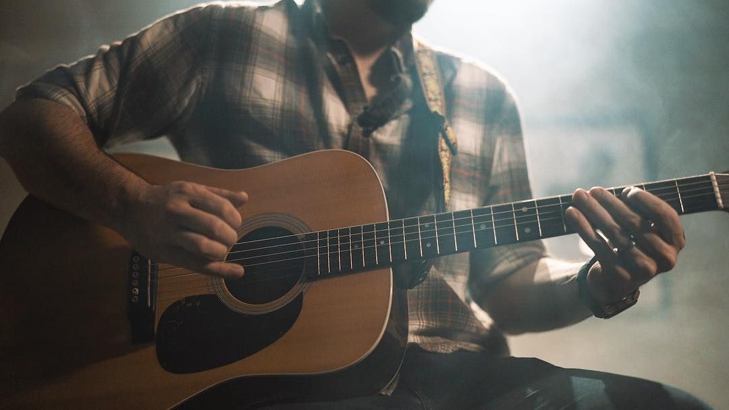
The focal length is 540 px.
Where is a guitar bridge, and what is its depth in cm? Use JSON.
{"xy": [142, 298], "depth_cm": 60.4}
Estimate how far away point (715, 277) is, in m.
0.631
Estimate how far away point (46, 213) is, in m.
0.649
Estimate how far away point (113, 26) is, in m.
0.784
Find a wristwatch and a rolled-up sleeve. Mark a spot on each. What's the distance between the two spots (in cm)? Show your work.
Wristwatch: at (594, 303), depth ≈ 60.0 cm
Rolled-up sleeve: at (503, 192), depth ≈ 71.8 cm
Gap in the image plane ≈ 14.5 cm
Depth gap = 71.8 - 60.0 = 11.8 cm
Distance = sqrt(gap in the image plane^2 + depth gap^2) = sqrt(14.5^2 + 11.8^2) = 18.7 cm
